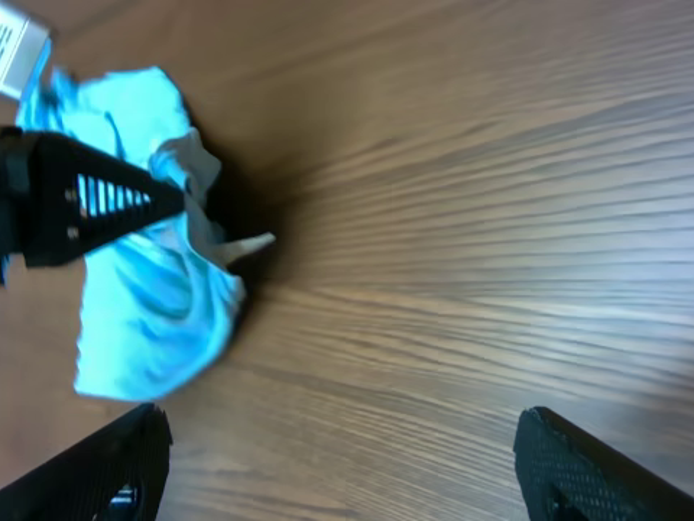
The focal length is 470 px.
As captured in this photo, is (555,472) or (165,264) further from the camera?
(165,264)

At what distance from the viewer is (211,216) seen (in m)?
0.485

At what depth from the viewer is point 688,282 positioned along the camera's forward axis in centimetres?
24.5

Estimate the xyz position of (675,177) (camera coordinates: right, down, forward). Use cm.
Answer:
(17.8, -4.5, 25.4)

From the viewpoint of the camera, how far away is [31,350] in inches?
28.05

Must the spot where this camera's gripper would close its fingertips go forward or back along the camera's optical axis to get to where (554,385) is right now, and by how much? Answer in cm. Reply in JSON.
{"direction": "forward", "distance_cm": 18.3}

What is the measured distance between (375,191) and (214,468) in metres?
0.300

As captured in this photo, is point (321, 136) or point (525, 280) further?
point (321, 136)

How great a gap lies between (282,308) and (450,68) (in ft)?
0.772

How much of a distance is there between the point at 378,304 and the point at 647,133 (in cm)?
20.1

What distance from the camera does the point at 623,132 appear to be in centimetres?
27.1

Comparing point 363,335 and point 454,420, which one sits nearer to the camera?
point 454,420

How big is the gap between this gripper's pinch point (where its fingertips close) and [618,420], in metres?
0.227

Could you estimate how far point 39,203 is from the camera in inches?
9.45

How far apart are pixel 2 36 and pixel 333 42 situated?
10.32 inches

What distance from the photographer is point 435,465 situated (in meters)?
0.316

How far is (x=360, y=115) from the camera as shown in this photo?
0.385 m

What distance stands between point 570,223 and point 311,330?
21.1cm

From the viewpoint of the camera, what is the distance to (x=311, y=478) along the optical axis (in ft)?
1.229

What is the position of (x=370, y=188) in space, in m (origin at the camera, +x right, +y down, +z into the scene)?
(0.019, -0.056, 0.370)

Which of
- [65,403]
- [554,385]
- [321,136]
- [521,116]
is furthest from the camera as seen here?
[65,403]

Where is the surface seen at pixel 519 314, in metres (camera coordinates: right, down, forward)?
(0.108, 0.034, 0.294)

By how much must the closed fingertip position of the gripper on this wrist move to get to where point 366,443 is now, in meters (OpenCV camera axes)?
(0.016, 0.101, 0.253)

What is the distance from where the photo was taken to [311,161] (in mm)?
410

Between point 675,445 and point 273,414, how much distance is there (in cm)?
28.7

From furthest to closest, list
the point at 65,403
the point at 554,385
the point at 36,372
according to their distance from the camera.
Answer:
the point at 36,372 > the point at 65,403 > the point at 554,385

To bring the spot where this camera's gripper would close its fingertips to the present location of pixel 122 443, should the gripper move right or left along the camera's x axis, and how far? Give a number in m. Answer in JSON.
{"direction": "left", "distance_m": 0.035}
